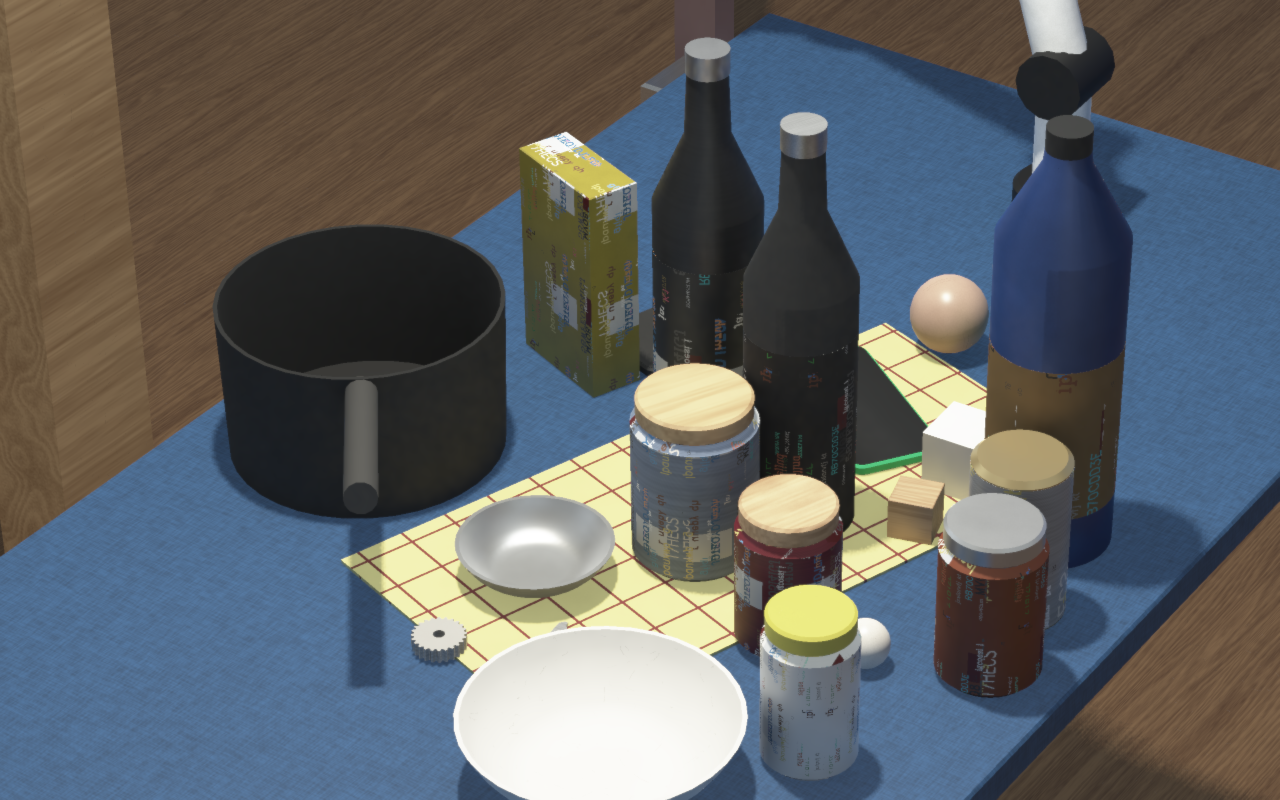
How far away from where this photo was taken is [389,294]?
102.98 inches

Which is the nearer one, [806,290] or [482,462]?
[806,290]

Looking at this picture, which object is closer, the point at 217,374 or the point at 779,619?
the point at 779,619

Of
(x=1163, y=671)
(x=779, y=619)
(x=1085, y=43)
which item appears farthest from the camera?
(x=1163, y=671)

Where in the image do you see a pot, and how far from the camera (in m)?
(356, 330), 2.631 m

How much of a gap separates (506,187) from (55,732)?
242.0 cm

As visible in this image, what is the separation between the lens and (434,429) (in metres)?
2.466

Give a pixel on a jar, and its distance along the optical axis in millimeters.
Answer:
[991,595], 2267 millimeters

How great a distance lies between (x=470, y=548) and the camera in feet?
7.968

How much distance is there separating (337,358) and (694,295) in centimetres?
31.1

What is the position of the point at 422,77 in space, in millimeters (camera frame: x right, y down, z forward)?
(-291, -432, 4911)

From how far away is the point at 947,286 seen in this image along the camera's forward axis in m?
2.618

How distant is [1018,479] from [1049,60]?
50.2 centimetres

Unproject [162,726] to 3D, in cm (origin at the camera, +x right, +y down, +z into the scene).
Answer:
(-30.0, 20.5, 230.5)

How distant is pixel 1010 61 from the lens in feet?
16.167

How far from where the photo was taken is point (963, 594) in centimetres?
227.4

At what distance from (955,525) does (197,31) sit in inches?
115.24

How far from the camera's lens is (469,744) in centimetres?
222.5

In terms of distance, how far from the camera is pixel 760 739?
2.260 metres
